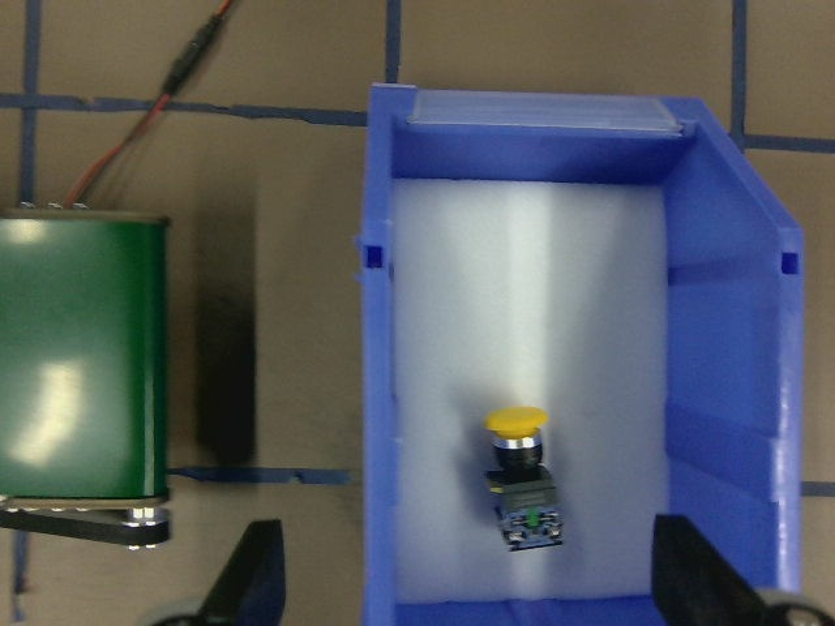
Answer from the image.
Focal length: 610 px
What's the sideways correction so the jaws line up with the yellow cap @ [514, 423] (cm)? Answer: 4.8 cm right
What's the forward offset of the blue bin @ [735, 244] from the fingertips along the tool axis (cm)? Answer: 19.4 cm
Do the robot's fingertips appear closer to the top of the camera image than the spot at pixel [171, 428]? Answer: no
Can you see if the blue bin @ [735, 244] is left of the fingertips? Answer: no
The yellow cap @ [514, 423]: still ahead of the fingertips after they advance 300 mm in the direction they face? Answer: no
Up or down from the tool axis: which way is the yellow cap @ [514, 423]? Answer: down
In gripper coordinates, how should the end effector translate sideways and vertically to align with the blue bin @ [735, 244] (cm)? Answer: 16.6 cm right; 7.6 cm up
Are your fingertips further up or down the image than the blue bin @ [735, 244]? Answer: down
